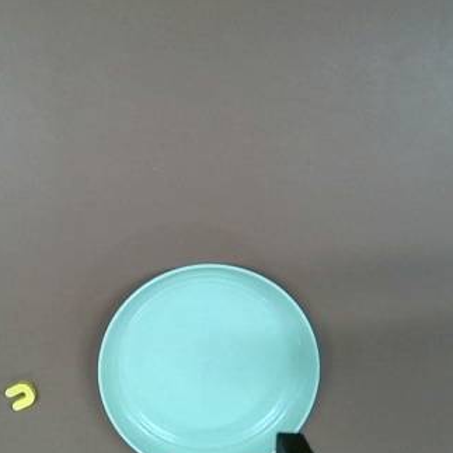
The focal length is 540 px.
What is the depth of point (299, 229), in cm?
49.2
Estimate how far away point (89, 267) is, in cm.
49.6
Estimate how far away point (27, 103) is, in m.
0.477
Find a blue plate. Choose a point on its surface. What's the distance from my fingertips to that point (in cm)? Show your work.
Where the fingertips would meet: at (120, 443), depth ≈ 16.4 cm
Blue plate: at (211, 349), depth ≈ 50.2 cm
Ahead = object depth - fingertip depth = 50.2 - 16.4 = 33.8 cm
Right of the fingertips ≈ 6.2 cm
Down from the fingertips ≈ 3.6 cm
Total distance = √(ahead² + right² + down²) = √(33.8² + 6.2² + 3.6²) = 34.6 cm
